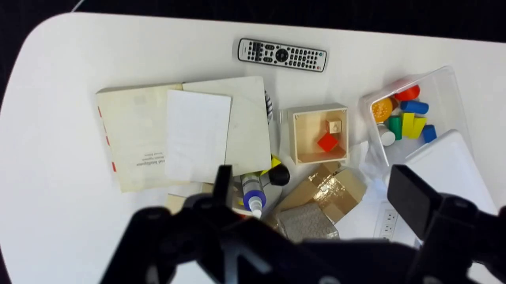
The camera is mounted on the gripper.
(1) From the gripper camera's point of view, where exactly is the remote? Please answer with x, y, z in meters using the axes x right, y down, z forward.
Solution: 0.006, -0.209, 0.660
